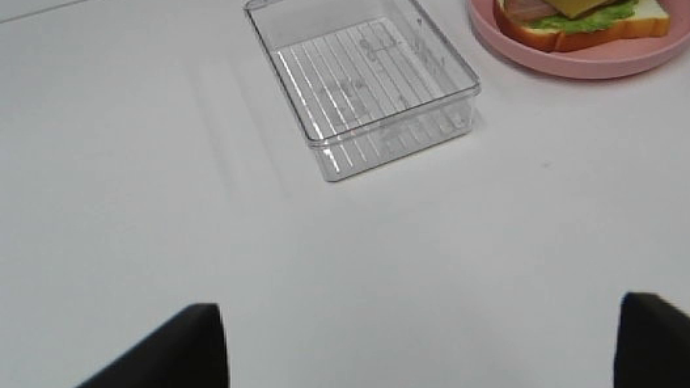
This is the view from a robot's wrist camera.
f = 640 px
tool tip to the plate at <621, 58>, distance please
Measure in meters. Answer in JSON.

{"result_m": 0.446}

